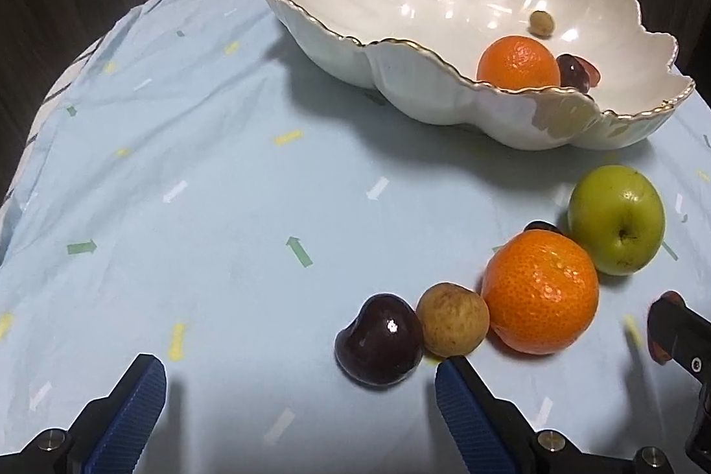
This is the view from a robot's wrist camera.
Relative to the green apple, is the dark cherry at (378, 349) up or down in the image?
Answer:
Down.
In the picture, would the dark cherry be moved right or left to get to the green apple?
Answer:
Right.
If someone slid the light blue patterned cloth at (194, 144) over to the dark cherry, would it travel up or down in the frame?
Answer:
Down.
